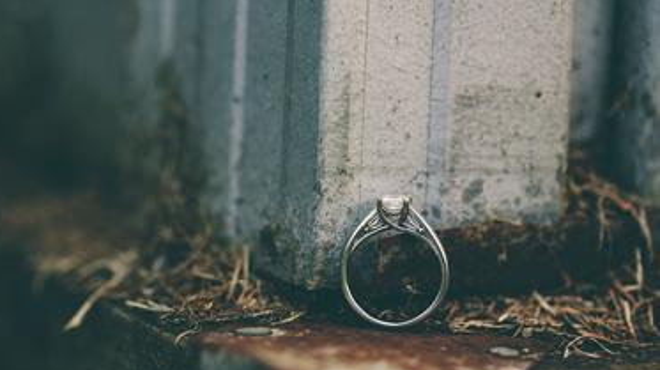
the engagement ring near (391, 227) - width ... 1.9 centimeters
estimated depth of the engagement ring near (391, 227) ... 27.2 centimeters
